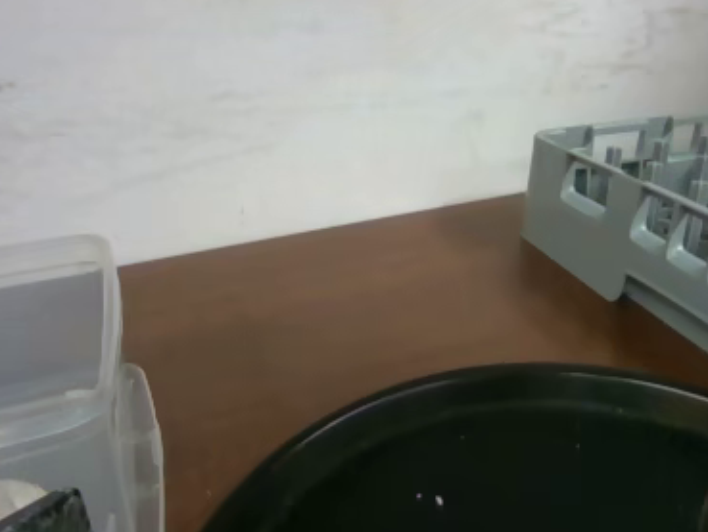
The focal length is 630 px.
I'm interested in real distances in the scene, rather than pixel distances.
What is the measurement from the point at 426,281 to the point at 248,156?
0.214 m

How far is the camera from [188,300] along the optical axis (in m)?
0.542

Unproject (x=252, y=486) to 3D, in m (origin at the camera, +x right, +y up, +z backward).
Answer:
(-0.050, -0.110, -0.310)

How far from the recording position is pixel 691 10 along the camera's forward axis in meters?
0.727

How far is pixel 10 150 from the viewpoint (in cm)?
54.8

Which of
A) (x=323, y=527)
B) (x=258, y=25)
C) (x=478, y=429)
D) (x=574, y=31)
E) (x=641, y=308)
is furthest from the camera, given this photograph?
(x=574, y=31)

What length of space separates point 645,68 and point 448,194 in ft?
0.955

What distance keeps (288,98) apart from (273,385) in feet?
0.992

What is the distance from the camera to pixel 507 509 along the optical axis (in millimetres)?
307

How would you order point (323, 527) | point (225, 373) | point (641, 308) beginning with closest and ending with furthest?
point (323, 527) → point (225, 373) → point (641, 308)

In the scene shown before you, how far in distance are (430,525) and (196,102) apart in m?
0.433

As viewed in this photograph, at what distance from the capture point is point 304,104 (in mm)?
617

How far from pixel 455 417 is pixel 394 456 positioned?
0.050m

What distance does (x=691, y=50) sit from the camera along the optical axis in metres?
0.750

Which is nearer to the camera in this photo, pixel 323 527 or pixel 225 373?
pixel 323 527

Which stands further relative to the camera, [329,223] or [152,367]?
[329,223]

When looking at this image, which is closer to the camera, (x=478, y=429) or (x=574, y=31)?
(x=478, y=429)

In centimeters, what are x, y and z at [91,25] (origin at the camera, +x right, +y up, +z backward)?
(-21.3, 19.5, -53.4)

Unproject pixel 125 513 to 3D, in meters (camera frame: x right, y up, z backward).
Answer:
(-0.101, -0.111, -0.279)

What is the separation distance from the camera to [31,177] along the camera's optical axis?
1.840 ft

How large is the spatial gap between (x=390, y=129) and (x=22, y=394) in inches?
16.42

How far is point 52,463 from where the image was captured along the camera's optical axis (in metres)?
0.240

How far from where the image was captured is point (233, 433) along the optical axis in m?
0.383
